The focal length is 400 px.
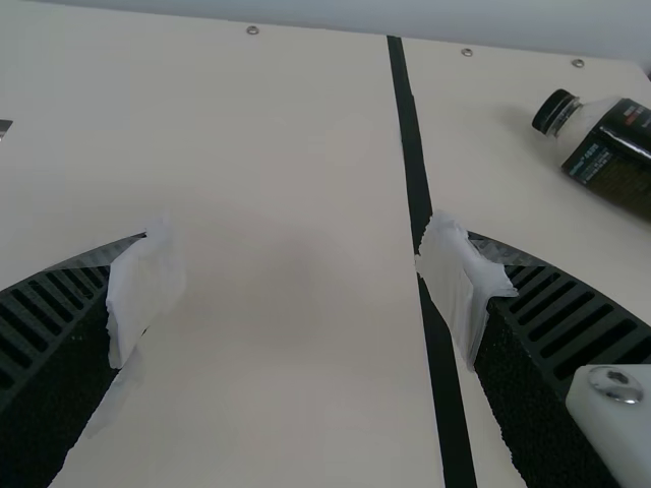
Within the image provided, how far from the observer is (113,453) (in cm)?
22.8

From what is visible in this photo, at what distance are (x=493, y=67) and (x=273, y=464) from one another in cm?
47.4

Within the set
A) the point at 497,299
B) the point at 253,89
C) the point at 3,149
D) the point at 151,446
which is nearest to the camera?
the point at 497,299

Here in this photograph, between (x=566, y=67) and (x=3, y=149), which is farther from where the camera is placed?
(x=566, y=67)

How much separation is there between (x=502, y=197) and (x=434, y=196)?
0.066 m

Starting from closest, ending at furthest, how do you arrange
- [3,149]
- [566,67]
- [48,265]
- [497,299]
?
1. [497,299]
2. [48,265]
3. [3,149]
4. [566,67]

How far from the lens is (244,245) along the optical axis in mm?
310

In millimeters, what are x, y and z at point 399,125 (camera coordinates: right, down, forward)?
(73, -118, 400)

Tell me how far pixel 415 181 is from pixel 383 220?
56 millimetres

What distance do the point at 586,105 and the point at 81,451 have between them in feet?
1.568

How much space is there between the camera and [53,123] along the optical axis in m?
0.357

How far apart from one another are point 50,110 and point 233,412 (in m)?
0.324

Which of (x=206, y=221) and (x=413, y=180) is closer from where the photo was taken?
(x=206, y=221)

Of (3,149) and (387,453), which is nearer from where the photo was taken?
(387,453)

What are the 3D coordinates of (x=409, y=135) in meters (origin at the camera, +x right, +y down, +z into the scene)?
(0.082, -0.106, 0.394)

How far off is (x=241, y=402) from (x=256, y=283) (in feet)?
0.273

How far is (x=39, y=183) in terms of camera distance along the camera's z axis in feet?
1.053

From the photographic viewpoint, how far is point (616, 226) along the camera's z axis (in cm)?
36.1

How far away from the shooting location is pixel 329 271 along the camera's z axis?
1.000 ft

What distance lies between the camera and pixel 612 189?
35.4 cm

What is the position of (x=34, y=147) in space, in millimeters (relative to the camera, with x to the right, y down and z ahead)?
(-252, -82, 340)

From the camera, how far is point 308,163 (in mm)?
362

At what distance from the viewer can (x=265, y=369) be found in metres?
0.261
